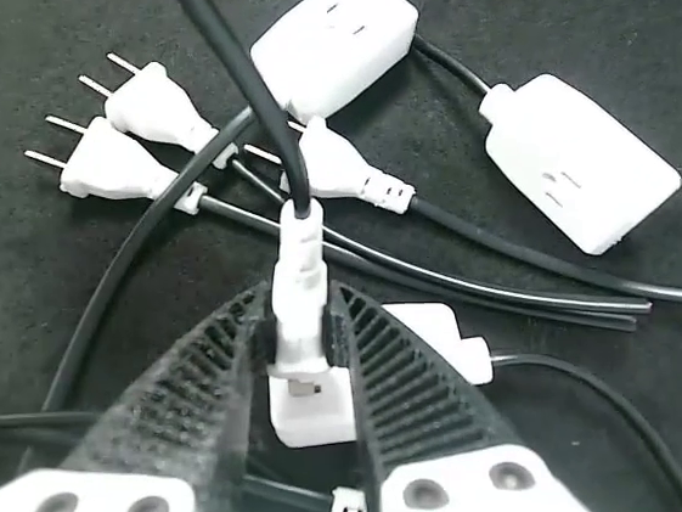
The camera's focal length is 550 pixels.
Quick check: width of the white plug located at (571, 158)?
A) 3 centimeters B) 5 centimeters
A
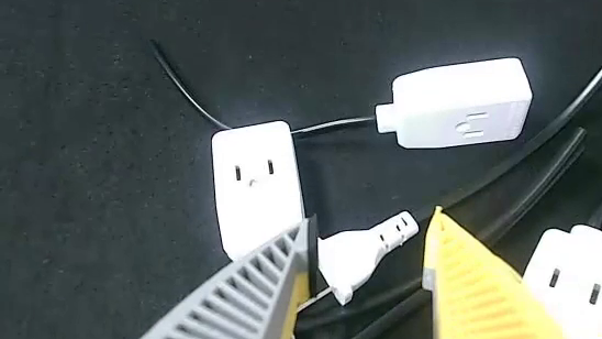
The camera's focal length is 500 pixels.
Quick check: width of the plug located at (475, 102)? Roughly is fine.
3 centimeters
